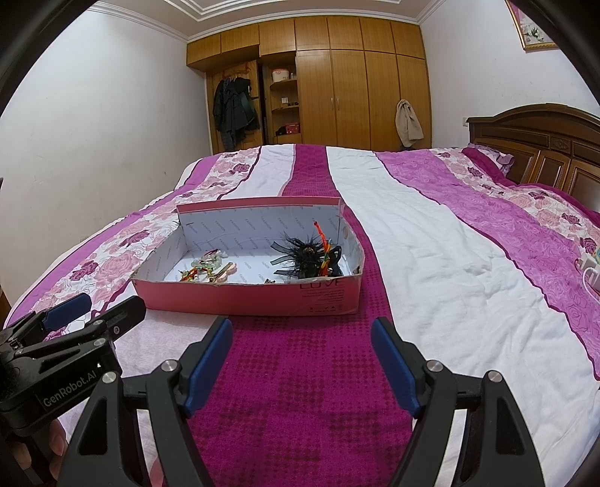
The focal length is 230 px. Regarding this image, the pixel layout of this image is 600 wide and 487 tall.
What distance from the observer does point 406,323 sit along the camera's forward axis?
0.686ft

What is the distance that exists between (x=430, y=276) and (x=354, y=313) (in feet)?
0.409

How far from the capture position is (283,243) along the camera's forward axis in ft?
1.238

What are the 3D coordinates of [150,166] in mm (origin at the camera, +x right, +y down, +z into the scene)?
(-1458, -913, 1764)

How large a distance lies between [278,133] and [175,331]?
301.4cm

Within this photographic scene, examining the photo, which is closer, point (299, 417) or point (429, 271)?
point (299, 417)

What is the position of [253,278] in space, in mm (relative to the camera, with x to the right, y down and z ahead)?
(-62, 25, 298)

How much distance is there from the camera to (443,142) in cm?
192.3

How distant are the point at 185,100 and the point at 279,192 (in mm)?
2611

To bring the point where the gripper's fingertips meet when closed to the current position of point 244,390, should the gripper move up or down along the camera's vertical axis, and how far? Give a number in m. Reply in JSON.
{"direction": "down", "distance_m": 0.069}

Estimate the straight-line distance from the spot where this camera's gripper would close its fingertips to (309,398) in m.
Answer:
0.075

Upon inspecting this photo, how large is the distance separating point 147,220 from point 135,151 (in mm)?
1623

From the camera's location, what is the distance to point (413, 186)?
77.1 centimetres

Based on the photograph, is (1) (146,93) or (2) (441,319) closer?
(2) (441,319)

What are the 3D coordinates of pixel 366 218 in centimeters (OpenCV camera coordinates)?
(14.0, -8.6, 46.9)

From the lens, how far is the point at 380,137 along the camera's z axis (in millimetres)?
2274

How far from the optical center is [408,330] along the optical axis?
0.201 meters

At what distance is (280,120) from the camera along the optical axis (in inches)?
103.42

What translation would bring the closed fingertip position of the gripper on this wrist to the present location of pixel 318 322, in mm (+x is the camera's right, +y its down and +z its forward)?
(17, 29, 103)

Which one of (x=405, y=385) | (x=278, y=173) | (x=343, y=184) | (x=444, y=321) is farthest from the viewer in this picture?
(x=278, y=173)

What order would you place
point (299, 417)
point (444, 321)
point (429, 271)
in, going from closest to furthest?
point (299, 417) → point (444, 321) → point (429, 271)

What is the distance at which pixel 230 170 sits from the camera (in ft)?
3.576

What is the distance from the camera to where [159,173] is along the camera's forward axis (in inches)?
75.16

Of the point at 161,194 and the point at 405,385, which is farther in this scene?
the point at 161,194

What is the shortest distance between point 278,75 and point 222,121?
38.52 inches

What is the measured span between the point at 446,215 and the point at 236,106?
116.20 inches

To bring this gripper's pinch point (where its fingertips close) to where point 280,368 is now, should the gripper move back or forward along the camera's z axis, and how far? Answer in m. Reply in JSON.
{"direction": "forward", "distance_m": 0.051}
